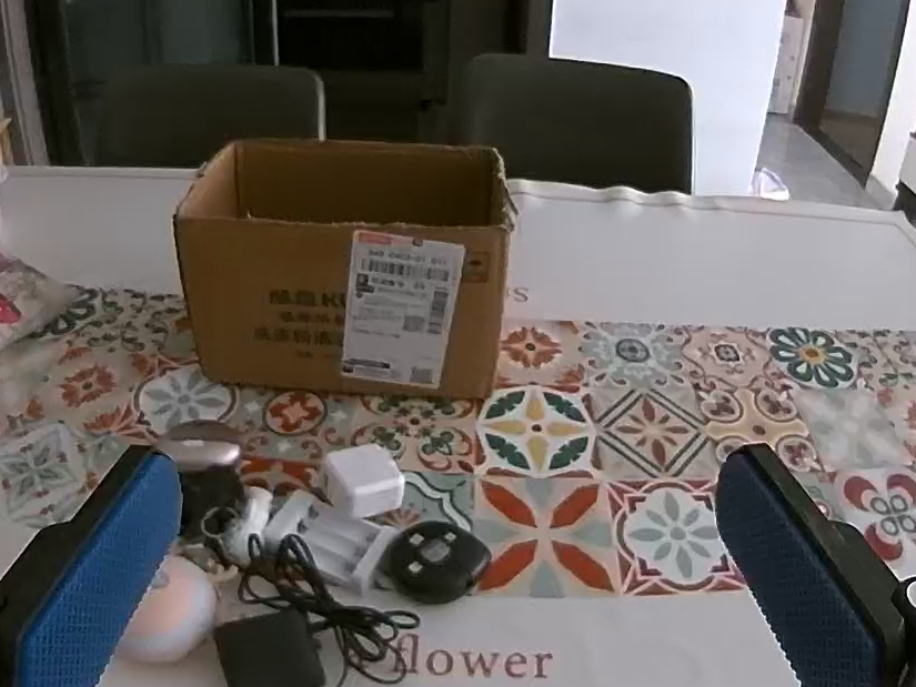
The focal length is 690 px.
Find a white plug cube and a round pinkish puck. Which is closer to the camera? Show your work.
White plug cube: pixel (362, 482), depth ~ 40.9 cm
Round pinkish puck: pixel (172, 612), depth ~ 32.0 cm
Compare the depths: 32.0 < 40.9
Closer to the camera: round pinkish puck
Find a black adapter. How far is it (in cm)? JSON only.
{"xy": [269, 656], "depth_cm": 30.9}
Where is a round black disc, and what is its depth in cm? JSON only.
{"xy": [431, 557], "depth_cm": 37.2}
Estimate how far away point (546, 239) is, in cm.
76.2
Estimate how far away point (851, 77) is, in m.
3.33
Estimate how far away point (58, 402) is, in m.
0.49
